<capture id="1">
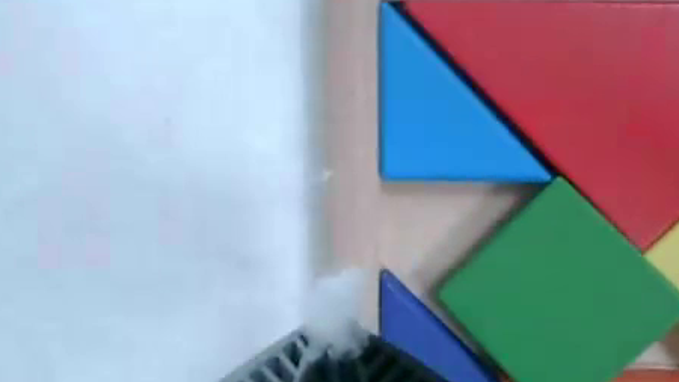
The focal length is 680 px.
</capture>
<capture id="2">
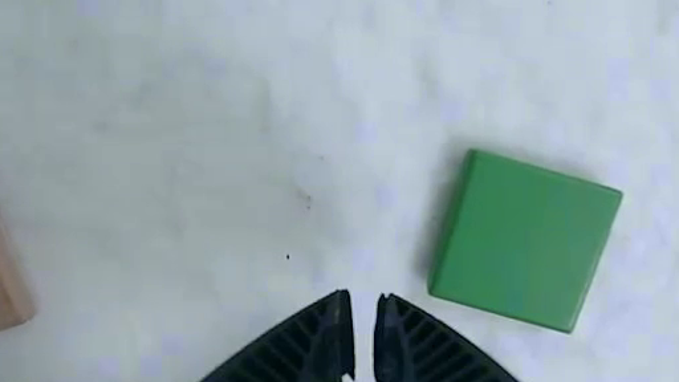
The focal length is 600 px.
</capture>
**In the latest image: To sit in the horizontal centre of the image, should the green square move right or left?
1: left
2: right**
1

